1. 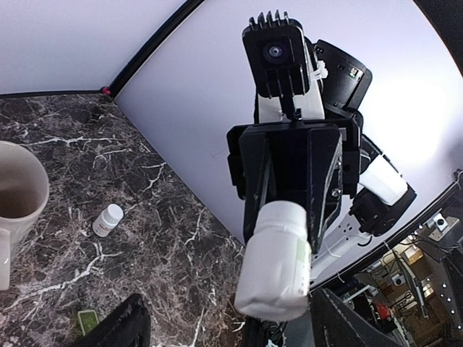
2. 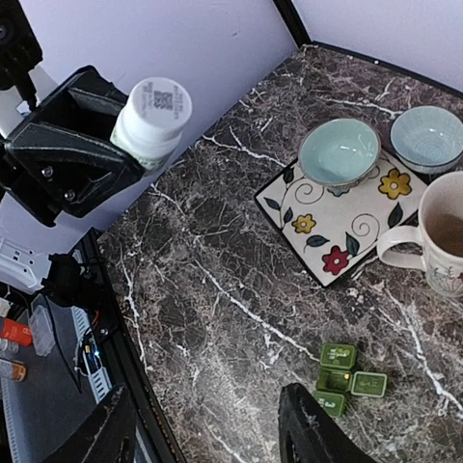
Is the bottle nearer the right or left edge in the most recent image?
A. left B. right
A. left

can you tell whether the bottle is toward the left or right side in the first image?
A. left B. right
A. left

